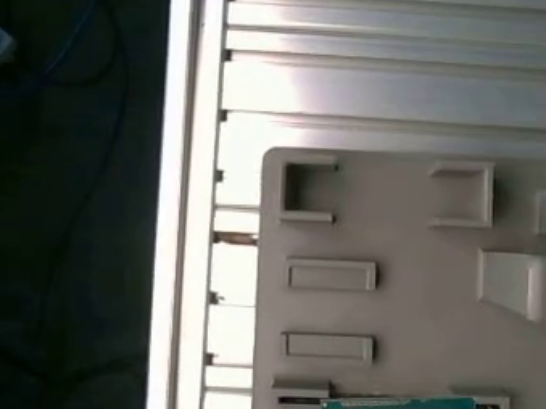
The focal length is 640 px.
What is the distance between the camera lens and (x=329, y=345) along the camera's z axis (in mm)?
395

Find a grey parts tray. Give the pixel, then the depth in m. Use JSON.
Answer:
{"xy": [422, 266], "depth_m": 0.399}

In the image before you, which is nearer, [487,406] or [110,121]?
[487,406]

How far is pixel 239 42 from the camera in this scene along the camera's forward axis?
428 mm

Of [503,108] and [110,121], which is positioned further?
[110,121]

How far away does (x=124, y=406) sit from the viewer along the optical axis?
1.270 meters

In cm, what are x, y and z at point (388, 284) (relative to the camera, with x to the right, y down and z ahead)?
(7.4, 5.1, 40.1)

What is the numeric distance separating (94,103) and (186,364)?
97.2 cm

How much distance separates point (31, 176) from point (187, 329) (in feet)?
3.204

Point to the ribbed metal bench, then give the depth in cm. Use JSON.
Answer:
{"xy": [517, 26], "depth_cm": 40.7}

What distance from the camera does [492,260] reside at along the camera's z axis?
0.368 meters

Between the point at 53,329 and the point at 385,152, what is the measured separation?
1.043 meters

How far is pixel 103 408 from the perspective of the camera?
1.273 m

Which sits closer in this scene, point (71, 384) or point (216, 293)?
point (216, 293)

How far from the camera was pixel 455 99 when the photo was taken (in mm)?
410

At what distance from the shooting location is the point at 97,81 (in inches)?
51.29

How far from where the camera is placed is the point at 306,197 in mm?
410

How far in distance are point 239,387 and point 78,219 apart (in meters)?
0.942

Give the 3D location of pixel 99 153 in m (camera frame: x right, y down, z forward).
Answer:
(-0.333, -0.097, 1.293)
